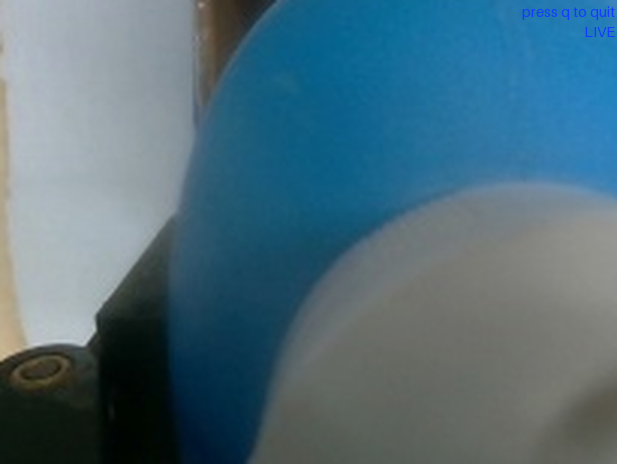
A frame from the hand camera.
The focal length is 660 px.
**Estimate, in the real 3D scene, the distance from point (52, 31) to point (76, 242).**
about 12.0 cm

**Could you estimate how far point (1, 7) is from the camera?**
about 36.4 cm

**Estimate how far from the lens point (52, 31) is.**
about 36.6 cm

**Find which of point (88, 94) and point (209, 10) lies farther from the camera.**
point (88, 94)

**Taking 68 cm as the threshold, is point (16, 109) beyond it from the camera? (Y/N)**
N

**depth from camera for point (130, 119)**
about 37.6 cm

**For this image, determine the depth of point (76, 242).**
about 39.5 cm

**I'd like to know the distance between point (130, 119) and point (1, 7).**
about 9.0 cm

